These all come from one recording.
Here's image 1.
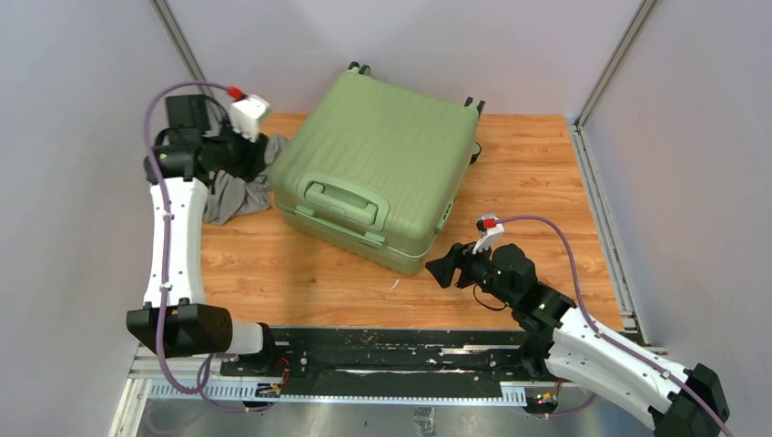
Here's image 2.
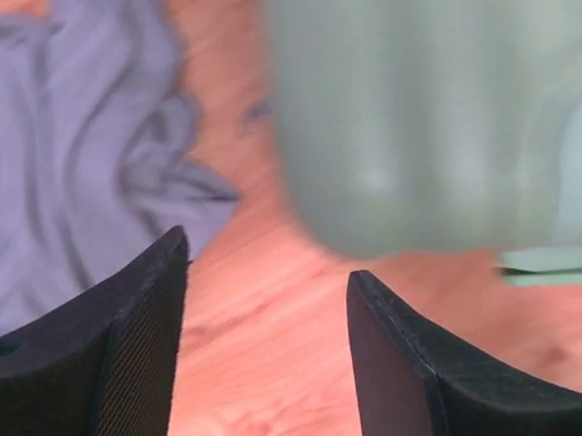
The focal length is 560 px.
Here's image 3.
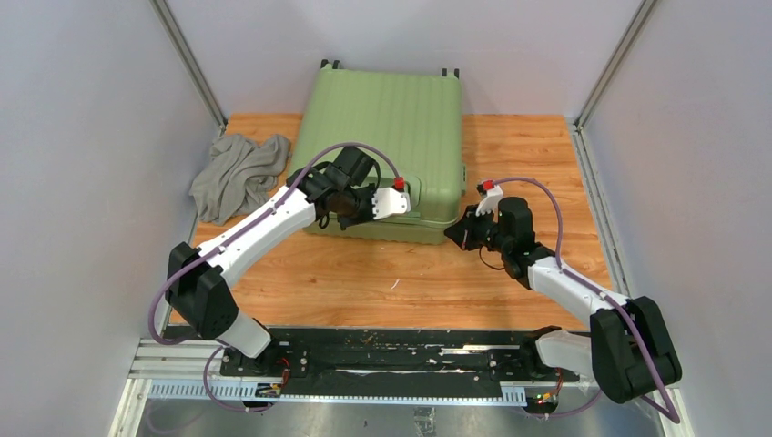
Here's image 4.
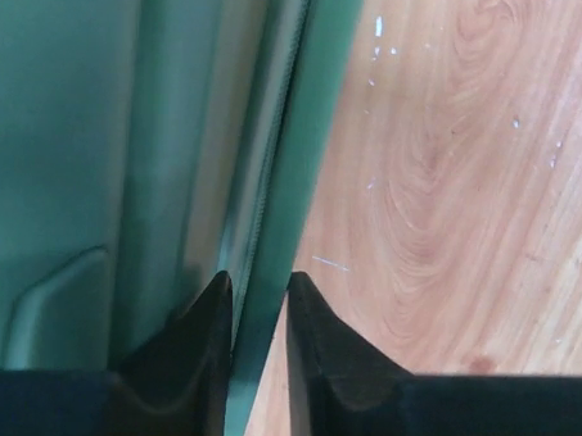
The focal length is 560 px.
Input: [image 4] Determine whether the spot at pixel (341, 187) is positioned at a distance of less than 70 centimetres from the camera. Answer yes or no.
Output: yes
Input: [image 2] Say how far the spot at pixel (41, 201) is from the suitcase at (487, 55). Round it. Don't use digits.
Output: thirty-four centimetres
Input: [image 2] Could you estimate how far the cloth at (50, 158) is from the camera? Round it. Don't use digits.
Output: forty centimetres
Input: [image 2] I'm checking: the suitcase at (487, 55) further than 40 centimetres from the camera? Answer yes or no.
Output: no
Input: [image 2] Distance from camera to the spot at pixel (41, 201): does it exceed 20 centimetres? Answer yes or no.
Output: yes
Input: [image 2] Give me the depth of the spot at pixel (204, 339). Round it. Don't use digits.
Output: forty-five centimetres
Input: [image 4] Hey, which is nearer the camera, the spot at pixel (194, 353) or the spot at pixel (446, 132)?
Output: the spot at pixel (194, 353)
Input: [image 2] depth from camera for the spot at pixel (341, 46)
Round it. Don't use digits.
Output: eighteen centimetres
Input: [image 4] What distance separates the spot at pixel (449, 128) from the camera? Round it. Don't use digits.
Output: twenty-seven centimetres
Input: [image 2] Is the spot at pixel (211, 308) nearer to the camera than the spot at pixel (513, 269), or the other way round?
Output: the spot at pixel (513, 269)
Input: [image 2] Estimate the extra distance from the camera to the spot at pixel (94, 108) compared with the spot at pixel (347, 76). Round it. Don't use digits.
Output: twenty-three centimetres
